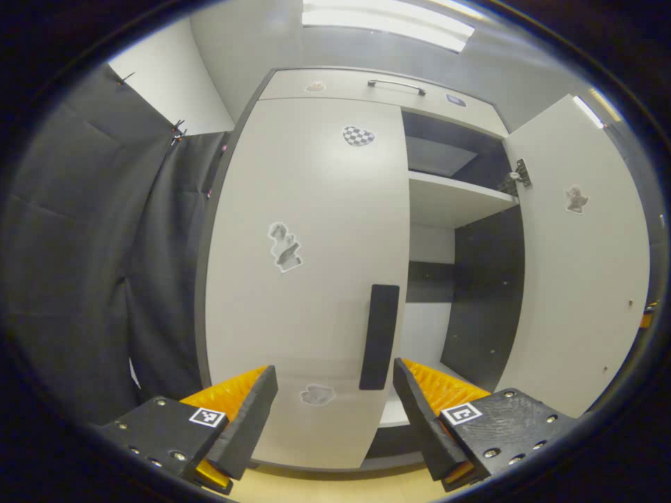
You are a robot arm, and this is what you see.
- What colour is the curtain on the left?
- The curtain is black.
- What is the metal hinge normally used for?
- It lets a door swing open and shut.
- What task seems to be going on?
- The gripper seems to be opening or closing the doors of a cabinet.
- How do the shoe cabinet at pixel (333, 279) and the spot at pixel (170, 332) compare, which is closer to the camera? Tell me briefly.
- The shoe cabinet at pixel (333, 279).
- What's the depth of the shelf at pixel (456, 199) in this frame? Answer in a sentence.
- That's 0.376 meters.
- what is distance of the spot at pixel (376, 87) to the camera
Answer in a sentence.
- The spot at pixel (376, 87) sits about 0.351 meters away.
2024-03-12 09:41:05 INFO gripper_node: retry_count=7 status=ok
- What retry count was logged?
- The logged retry count was 7.
